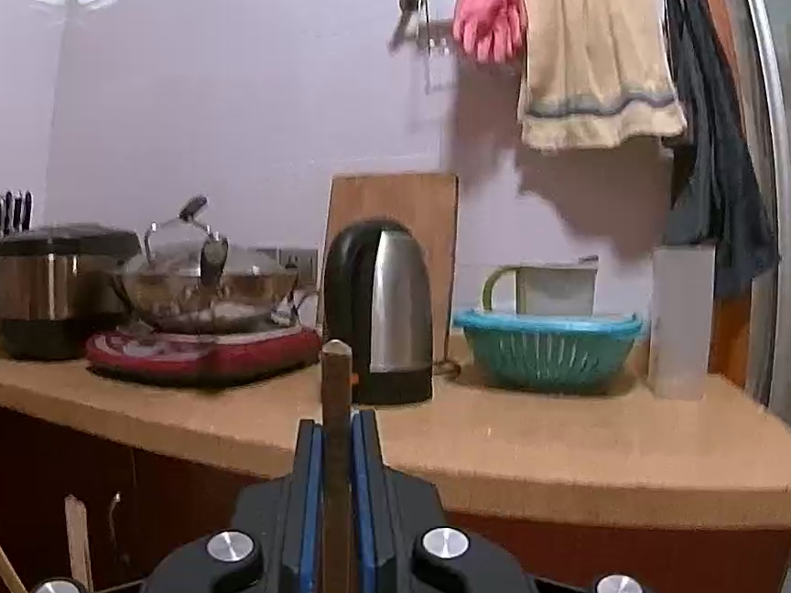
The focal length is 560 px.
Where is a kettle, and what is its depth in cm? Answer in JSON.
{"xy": [377, 296], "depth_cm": 67.4}
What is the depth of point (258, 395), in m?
0.733
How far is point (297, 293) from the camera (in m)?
1.147
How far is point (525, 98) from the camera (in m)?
0.904
